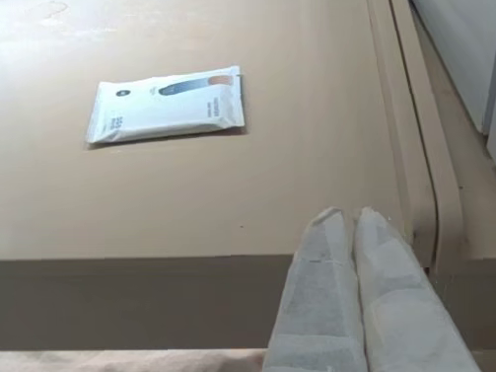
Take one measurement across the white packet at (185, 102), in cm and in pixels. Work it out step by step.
Actual size ≈ 12.3 cm
Edge pixels: (92, 114), (240, 96)
Size in the image = √((240 - 92)² + (114 - 96)²) = 149 px
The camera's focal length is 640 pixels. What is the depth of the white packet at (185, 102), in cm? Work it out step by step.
Depth = focal length × actual size / size in the image = 640 × 12.3 / 149 = 52.8 cm
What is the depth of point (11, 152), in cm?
50.0
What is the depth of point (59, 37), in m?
0.654
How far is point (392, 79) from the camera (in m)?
0.505
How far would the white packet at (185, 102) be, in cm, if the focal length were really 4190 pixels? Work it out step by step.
Depth = focal length × actual size / size in the image = 4190 × 12.3 / 149 = 345.9 cm
